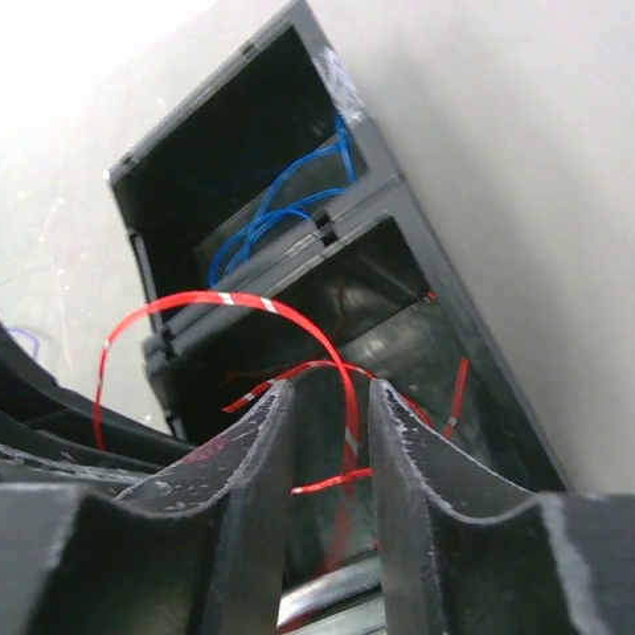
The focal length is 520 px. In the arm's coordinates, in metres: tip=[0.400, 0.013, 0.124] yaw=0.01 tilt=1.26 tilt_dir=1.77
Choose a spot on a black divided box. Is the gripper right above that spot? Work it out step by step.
Black divided box: at (359, 261)
Going straight down, the gripper lands at: (450, 432)
Gap right in the picture ~ -0.012 m
Gap up in the picture ~ 0.061 m
Picture right, in the arm's axes = (cos(yaw), sin(yaw)) = (cos(0.01), sin(0.01)) = (1.000, 0.010)
Picture up, in the arm's axes = (-sin(yaw), cos(yaw)) = (-0.010, 1.000)
Move = gap right * picture right + gap up * picture up = -0.012 * (1.000, 0.010) + 0.061 * (-0.010, 1.000) = (-0.013, 0.061) m
New position = tip + move = (0.400, 0.013) + (-0.013, 0.061) = (0.387, 0.074) m
Length of the move = sqrt((-0.013)**2 + 0.061**2) = 0.062 m
Lined up (within 0.02 m)? 0.062 >= 0.02, so no
